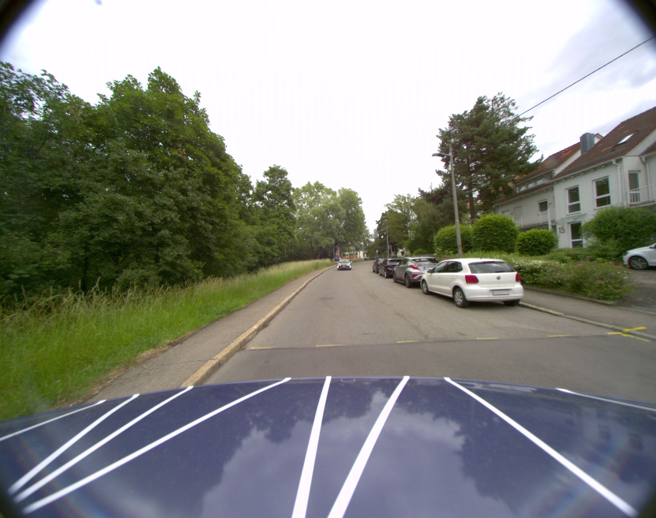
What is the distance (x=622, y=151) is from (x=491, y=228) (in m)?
11.0

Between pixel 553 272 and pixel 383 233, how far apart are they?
73.9 metres

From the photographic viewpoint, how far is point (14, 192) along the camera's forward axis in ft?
22.4

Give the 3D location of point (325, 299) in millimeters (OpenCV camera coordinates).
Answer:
(-169, 1597, 9642)

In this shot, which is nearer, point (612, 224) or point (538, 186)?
point (612, 224)

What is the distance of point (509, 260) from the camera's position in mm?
6188

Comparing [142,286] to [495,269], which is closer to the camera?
[495,269]

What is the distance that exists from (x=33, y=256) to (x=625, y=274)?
1538cm

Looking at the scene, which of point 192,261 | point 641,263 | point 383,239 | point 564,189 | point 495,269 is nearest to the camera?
point 495,269

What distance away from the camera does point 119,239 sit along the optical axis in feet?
23.5

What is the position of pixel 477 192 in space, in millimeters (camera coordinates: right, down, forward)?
(22014, -10275, 34168)

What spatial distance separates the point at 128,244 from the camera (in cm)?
737

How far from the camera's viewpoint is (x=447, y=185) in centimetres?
2139

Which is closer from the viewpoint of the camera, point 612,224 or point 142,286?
point 142,286

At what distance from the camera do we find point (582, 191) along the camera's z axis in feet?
56.0

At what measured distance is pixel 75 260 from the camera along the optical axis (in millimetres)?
6607

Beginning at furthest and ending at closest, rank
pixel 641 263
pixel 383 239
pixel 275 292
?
pixel 383 239 → pixel 275 292 → pixel 641 263

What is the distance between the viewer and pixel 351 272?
1374 centimetres

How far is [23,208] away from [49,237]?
4.52 ft

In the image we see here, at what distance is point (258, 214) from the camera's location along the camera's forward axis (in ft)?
85.9

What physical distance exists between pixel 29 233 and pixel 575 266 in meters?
16.0

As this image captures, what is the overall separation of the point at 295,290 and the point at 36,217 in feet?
30.1

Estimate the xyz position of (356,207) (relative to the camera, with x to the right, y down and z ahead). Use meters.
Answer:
(6.11, -12.43, 52.54)
